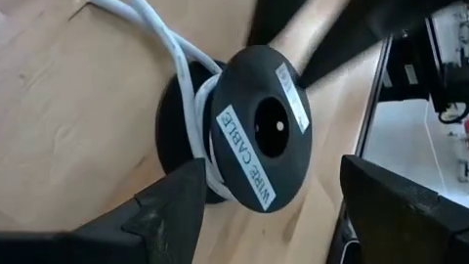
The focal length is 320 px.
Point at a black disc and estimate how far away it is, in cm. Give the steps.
Location: (252, 106)
Opposite edges: (261, 46), (261, 211)
Span in the image = 211 - 46 = 165 px
Real span ≈ 6.4 cm
Distance = focal length · real span / span in the image = 320 · 6.4 / 165 = 12.4 cm
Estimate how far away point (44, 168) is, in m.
0.093
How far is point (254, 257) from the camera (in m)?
0.164
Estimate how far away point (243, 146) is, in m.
0.113
